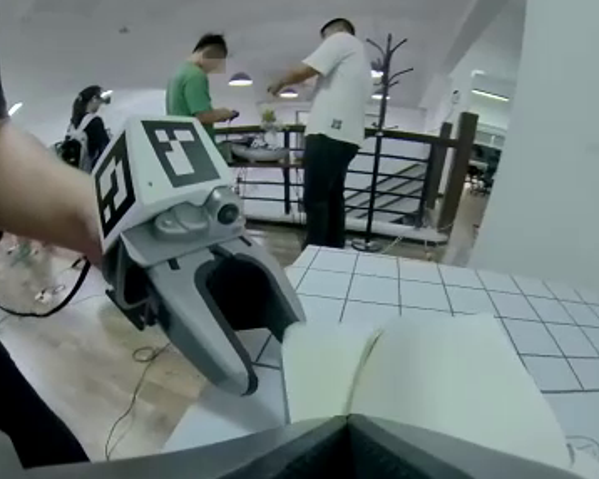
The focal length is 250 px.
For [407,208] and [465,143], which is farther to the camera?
[407,208]

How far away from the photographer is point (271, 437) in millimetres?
77

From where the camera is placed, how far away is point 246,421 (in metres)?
0.166

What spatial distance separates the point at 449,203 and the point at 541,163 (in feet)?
6.059

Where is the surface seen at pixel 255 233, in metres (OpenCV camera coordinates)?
(-0.456, -0.064, 2.650)

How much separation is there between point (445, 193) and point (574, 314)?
2.410 m

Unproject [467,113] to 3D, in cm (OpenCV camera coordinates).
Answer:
(145.0, -123.6, 193.2)

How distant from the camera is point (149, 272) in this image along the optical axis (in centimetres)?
15.1

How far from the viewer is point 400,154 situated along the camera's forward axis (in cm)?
227.9

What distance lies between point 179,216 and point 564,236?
826mm

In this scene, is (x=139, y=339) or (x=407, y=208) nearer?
(x=139, y=339)

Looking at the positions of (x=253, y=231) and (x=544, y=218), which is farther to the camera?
(x=253, y=231)

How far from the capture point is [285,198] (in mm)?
2777

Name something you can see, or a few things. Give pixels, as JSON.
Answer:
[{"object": "book", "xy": [445, 375]}]

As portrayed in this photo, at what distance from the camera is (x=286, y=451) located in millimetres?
67

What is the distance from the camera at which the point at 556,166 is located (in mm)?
538

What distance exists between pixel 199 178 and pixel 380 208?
2559 millimetres

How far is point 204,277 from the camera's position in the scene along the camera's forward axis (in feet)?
0.558
